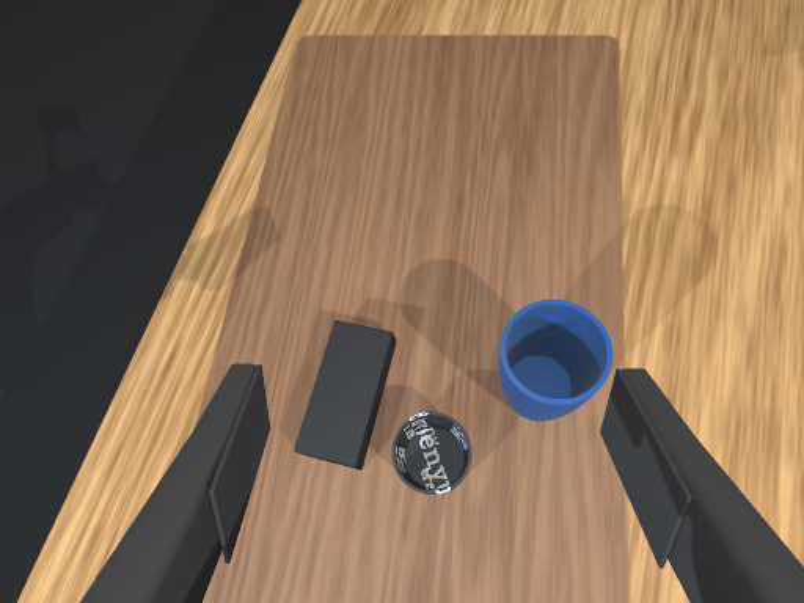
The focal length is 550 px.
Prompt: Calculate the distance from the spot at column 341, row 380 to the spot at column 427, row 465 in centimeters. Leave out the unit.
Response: 8.3

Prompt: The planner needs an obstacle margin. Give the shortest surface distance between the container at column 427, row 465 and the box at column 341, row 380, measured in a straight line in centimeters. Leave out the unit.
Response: 2.2

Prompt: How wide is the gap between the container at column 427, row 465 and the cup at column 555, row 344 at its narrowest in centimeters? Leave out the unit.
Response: 3.4

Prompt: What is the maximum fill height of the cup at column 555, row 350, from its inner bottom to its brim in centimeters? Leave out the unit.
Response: 8.4

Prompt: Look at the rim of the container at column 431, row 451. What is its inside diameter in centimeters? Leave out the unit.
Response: 4.7

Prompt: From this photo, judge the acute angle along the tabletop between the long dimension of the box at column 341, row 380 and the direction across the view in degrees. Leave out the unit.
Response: 76

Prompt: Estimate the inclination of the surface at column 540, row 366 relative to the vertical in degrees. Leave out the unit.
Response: 90

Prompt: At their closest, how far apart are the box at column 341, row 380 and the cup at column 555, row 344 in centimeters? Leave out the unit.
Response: 7.9

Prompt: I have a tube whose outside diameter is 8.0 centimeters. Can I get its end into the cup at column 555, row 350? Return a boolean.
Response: false

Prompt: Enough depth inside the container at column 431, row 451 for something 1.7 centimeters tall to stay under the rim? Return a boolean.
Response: true

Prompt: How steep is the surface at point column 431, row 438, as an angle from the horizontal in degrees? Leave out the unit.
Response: 1

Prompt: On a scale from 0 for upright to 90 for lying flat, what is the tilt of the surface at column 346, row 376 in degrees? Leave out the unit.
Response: 90

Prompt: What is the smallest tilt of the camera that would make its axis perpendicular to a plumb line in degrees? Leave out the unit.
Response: 67

